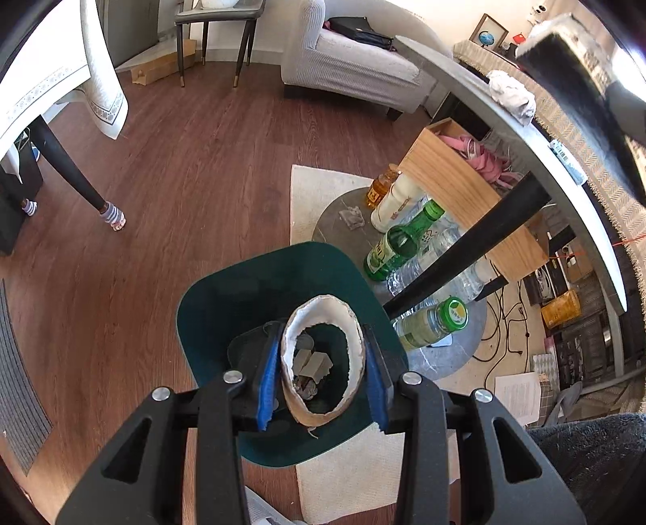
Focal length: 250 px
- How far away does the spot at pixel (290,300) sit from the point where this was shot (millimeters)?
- 453 millimeters
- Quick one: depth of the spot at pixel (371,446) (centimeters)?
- 44.6 centimeters
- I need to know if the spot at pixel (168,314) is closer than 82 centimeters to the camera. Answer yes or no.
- yes
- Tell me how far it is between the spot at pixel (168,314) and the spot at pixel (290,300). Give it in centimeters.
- 28.4 centimeters
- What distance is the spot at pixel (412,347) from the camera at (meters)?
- 0.378 meters
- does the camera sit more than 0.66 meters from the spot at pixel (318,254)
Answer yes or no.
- no
